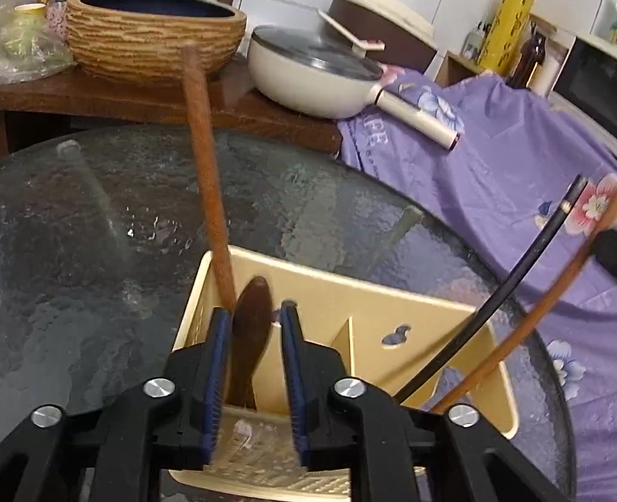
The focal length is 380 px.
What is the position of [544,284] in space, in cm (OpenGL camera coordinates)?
(44.7, -7.1, -60.1)

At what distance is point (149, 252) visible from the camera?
338 millimetres

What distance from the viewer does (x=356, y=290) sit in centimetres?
16.8

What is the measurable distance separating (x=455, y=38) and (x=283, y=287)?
4.112 feet

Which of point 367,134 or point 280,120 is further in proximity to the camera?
point 367,134

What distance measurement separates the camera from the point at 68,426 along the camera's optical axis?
6.1 centimetres

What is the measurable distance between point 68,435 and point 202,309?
0.083 meters

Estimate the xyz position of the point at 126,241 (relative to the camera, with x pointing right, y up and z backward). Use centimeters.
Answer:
(-17.8, 0.7, -33.7)

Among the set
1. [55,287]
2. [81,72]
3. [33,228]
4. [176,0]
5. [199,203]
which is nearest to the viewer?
[55,287]

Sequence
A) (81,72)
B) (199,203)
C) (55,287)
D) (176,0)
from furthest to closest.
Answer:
(176,0) > (81,72) > (199,203) > (55,287)

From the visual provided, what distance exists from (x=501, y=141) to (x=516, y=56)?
0.343 metres

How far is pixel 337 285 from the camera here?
0.166m

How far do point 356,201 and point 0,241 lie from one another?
1.494 ft

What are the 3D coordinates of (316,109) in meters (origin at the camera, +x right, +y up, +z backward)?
(0.020, 0.268, -0.676)

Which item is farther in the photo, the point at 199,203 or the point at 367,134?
the point at 367,134

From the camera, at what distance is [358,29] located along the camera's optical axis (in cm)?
76.6

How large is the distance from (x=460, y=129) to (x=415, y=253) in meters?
0.376

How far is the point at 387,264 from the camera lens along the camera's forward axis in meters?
0.451

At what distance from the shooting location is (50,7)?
574 millimetres

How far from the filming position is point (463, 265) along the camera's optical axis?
0.509 metres

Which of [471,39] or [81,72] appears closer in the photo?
[81,72]

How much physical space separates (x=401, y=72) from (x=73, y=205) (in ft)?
2.507

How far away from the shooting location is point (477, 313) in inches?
6.80
